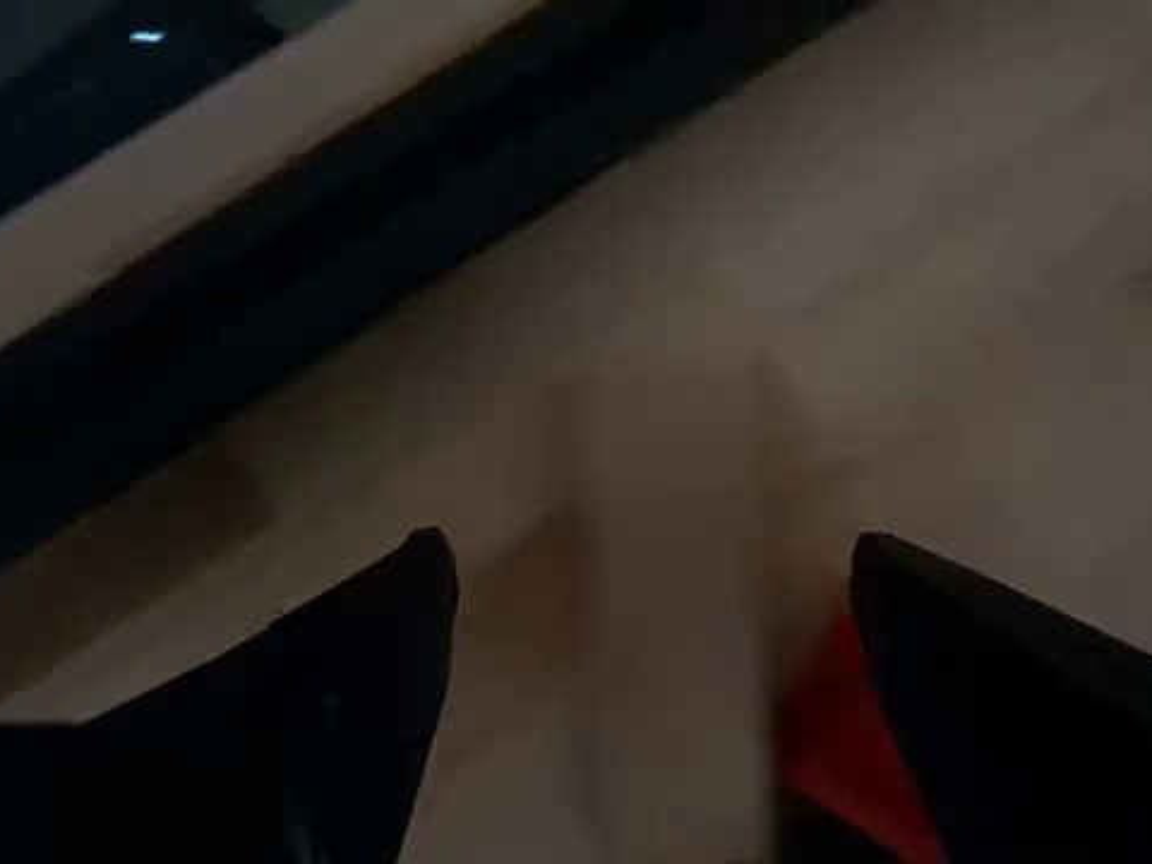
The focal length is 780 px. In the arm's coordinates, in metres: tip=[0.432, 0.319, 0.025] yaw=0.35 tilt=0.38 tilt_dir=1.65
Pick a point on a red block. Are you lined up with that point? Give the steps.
Red block: at (858, 735)
Spot straight below the gripper: (648, 559)
Error right in the image ≈ 0.032 m
Error up in the image ≈ -0.027 m
Image right, in the arm's axes = (cos(yaw), sin(yaw)) = (cos(0.35), sin(0.35)) = (0.939, 0.343)
Image up, in the arm's axes = (-sin(yaw), cos(yaw)) = (-0.343, 0.939)
Move = error right · image right + error up · image up = 0.032 · (0.939, 0.343) + (-0.027) · (-0.343, 0.939) = (0.039, -0.014) m
New position = tip + move = (0.432, 0.319) + (0.039, -0.014) = (0.471, 0.305) m
Distance to move = √(0.039² + (-0.014)²) = 0.041 m
Lined up (within 0.02 m)? 0.041 ≥ 0.02, so no
